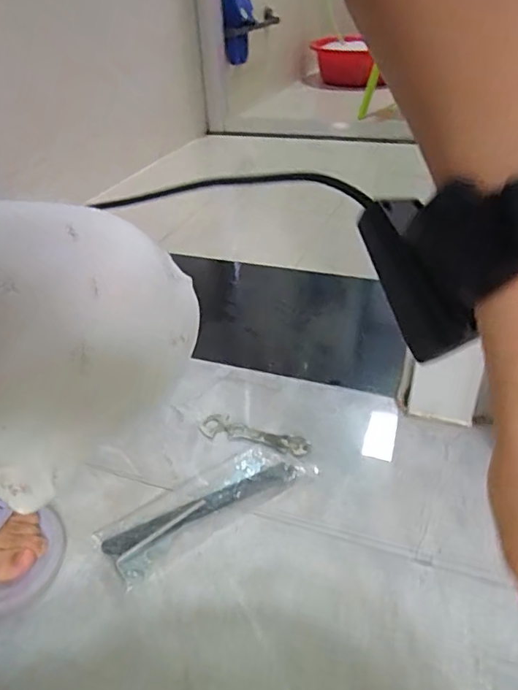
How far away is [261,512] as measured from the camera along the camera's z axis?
51.1 cm

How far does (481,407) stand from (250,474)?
284mm

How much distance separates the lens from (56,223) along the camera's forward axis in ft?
0.887

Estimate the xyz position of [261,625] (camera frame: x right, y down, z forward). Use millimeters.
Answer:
(2, 233, 431)

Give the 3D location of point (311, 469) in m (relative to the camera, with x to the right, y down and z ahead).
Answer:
(0.056, 0.131, 0.553)

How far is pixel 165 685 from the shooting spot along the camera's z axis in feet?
1.304

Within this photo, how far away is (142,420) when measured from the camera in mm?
629

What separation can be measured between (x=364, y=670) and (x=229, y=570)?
0.443ft

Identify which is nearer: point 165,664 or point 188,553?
point 165,664

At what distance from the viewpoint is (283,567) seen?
466 millimetres

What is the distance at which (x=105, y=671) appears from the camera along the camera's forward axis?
1.319 feet

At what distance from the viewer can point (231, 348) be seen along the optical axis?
38.38 inches

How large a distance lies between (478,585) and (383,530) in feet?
0.289

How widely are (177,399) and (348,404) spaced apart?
0.212 meters

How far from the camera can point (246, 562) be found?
0.471 m

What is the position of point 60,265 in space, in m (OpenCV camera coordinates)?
(-0.097, -0.039, 0.254)

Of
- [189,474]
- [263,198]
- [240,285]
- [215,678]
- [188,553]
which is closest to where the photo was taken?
[215,678]

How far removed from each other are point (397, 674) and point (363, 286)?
658mm

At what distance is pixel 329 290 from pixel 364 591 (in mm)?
606

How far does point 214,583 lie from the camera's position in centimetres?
45.7

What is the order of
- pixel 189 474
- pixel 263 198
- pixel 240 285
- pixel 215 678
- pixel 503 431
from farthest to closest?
pixel 263 198 > pixel 240 285 > pixel 189 474 > pixel 215 678 > pixel 503 431

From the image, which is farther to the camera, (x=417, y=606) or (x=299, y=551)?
(x=299, y=551)

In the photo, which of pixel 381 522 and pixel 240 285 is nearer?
pixel 381 522
